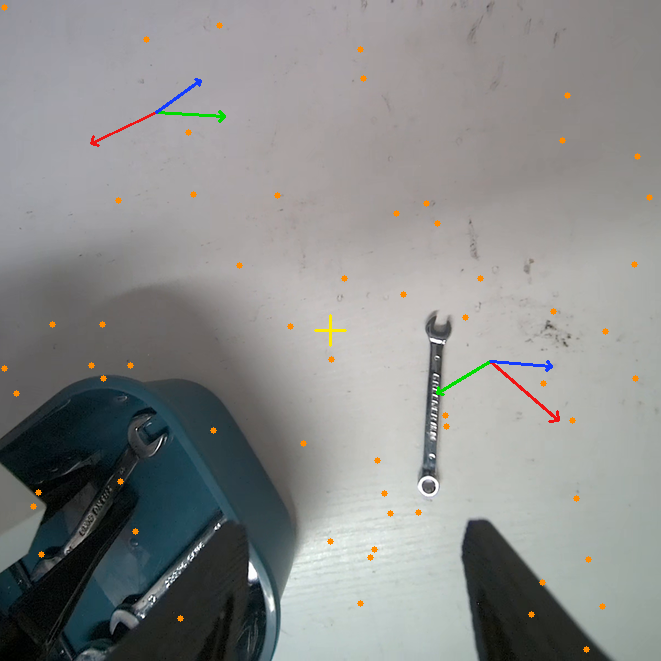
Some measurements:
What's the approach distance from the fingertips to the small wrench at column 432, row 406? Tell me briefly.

Around 11.4 centimetres forward.

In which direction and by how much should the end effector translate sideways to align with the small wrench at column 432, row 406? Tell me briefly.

4.6 centimetres right, approximately.

